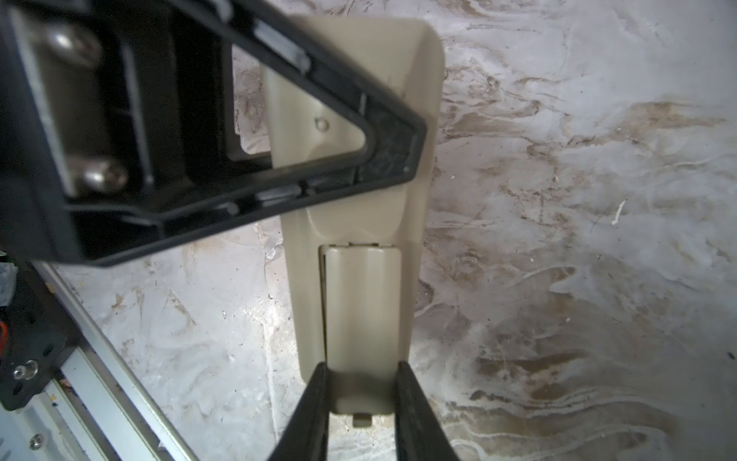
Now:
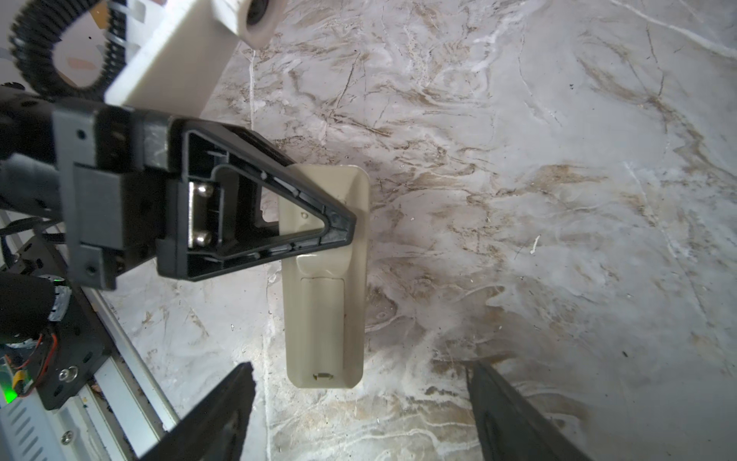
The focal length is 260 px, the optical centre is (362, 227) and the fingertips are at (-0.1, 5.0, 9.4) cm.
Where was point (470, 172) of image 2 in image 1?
[532, 113]
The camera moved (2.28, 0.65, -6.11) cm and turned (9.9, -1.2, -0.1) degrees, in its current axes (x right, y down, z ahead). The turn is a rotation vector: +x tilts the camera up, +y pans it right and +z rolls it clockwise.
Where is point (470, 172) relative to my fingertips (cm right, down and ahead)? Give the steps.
In image 1: (532, 113)
Lens distortion: small
With the camera's turn undone = (532, 113) rotated by (-9.9, 1.2, 0.1) degrees = (530, 162)
Shift in x = 530 - 470 = 60 px
Pixels from centre = 530 - 362 = 168 px
Depth = (focal length × move right - pixels from centre × move ahead) / shift = (260 × 2.28 - 168 × (-6.11)) / 60 = (592.8 - (-1026.48)) / 60 = 1619.28 / 60 = 27.0 cm
Right of the camera ≈ 11.2 cm
Down from the camera ≈ -5.4 cm
Offset = (right, down, depth) - fingertips = (11.2, -5.4, 27.0) - (-0.1, 5.0, 9.4) = (11.3, -10.4, 17.6) cm
Between the fingers? no
